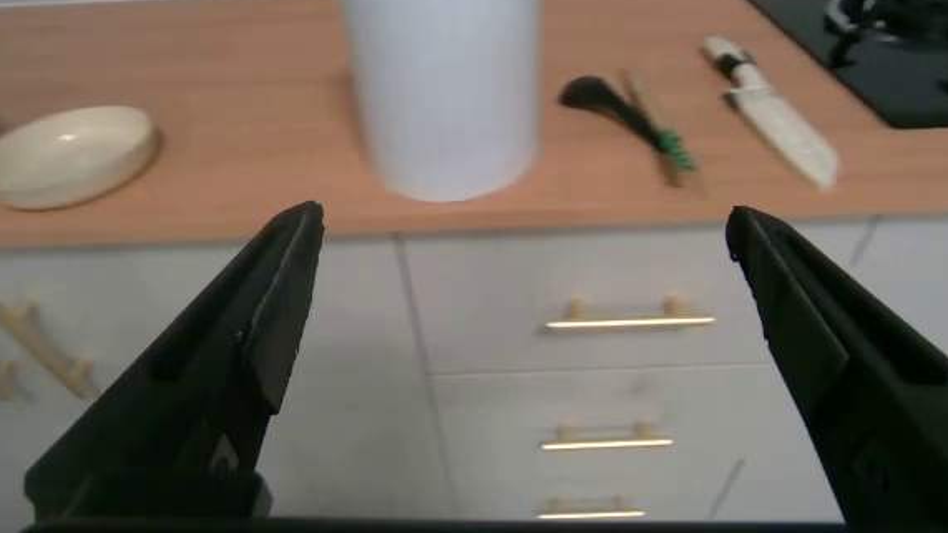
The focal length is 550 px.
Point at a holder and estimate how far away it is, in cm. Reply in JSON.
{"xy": [435, 60], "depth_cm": 33.8}
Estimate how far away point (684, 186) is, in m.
0.42
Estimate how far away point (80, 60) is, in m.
0.67
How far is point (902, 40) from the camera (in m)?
0.59
